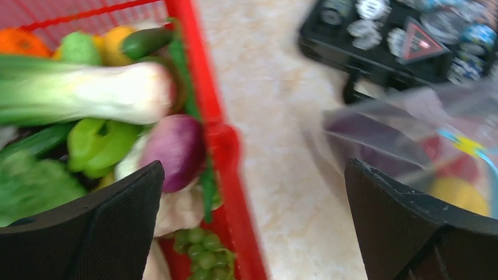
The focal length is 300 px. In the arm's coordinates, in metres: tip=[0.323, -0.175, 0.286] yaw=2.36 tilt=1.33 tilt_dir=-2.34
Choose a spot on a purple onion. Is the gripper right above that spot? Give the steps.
Purple onion: at (176, 151)
Going straight down, the gripper lands at: (263, 232)
Offset right in the picture ≈ -0.071 m
Offset up in the picture ≈ 0.045 m
Picture right, in the arm's axes = (cos(yaw), sin(yaw)) = (cos(2.36), sin(2.36)) = (-0.710, 0.704)
Picture up, in the arm's axes = (-sin(yaw), cos(yaw)) = (-0.704, -0.710)
Move = offset right × picture right + offset up × picture up = -0.071 × (-0.710, 0.704) + 0.045 × (-0.704, -0.710) = (0.019, -0.082) m
Target = tip + move = (0.323, -0.175) + (0.019, -0.082) = (0.342, -0.257) m
Distance to move = √(0.019² + (-0.082)²) = 0.084 m
Lined up (within 0.02 m)? 0.084 ≥ 0.02, so no
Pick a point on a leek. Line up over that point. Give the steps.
Leek: at (75, 91)
Going straight down, the gripper lands at: (263, 232)
Offset right in the picture ≈ -0.166 m
Offset up in the picture ≈ 0.098 m
Picture right, in the arm's axes = (cos(yaw), sin(yaw)) = (cos(2.36), sin(2.36)) = (-0.710, 0.704)
Picture up, in the arm's axes = (-sin(yaw), cos(yaw)) = (-0.704, -0.710)
Move = offset right × picture right + offset up × picture up = -0.166 × (-0.710, 0.704) + 0.098 × (-0.704, -0.710) = (0.049, -0.186) m
Target = tip + move = (0.323, -0.175) + (0.049, -0.186) = (0.372, -0.361) m
Distance to move = √(0.049² + (-0.186)²) = 0.192 m
Already lined up (within 0.02 m)? 0.192 ≥ 0.02, so no
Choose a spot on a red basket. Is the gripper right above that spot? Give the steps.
Red basket: at (217, 141)
Going straight down, the gripper lands at: (263, 232)
Offset right in the picture ≈ -0.024 m
Offset up in the picture ≈ 0.024 m
Picture right, in the arm's axes = (cos(yaw), sin(yaw)) = (cos(2.36), sin(2.36)) = (-0.710, 0.704)
Picture up, in the arm's axes = (-sin(yaw), cos(yaw)) = (-0.704, -0.710)
Move = offset right × picture right + offset up × picture up = -0.024 × (-0.710, 0.704) + 0.024 × (-0.704, -0.710) = (0.000, -0.034) m
Target = tip + move = (0.323, -0.175) + (0.000, -0.034) = (0.323, -0.209) m
Distance to move = √(0.000² + (-0.034)²) = 0.034 m
Lined up (within 0.02 m)? 0.034 ≥ 0.02, so no
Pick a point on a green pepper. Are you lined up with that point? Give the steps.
Green pepper: at (95, 145)
Going straight down, the gripper lands at: (263, 232)
Offset right in the picture ≈ -0.156 m
Offset up in the picture ≈ 0.061 m
Picture right, in the arm's axes = (cos(yaw), sin(yaw)) = (cos(2.36), sin(2.36)) = (-0.710, 0.704)
Picture up, in the arm's axes = (-sin(yaw), cos(yaw)) = (-0.704, -0.710)
Move = offset right × picture right + offset up × picture up = -0.156 × (-0.710, 0.704) + 0.061 × (-0.704, -0.710) = (0.068, -0.153) m
Target = tip + move = (0.323, -0.175) + (0.068, -0.153) = (0.391, -0.328) m
Distance to move = √(0.068² + (-0.153)²) = 0.167 m
Lined up (within 0.02 m)? 0.167 ≥ 0.02, so no
